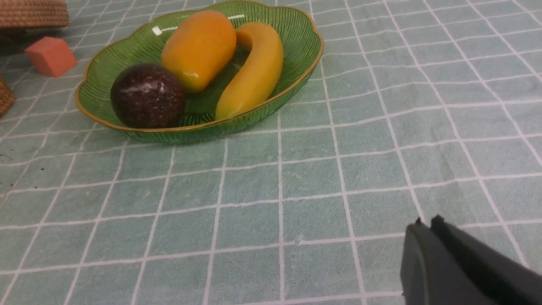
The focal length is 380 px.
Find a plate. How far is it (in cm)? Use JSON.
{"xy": [138, 49], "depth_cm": 44.9}
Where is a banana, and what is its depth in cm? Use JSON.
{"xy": [251, 86], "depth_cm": 33.8}
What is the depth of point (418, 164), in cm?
29.4
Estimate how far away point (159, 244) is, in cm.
27.6
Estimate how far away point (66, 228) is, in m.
0.300
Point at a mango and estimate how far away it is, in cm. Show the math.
Position in the image: (198, 51)
Edge pixels: (177, 27), (223, 69)
Size in pixels = sqrt((223 - 177)^2 + (69 - 27)^2) = 62 px
Actual size: about 6.3 cm
Depth = focal length * actual size / size in pixels = 380 * 6.3 / 62 = 38.6 cm
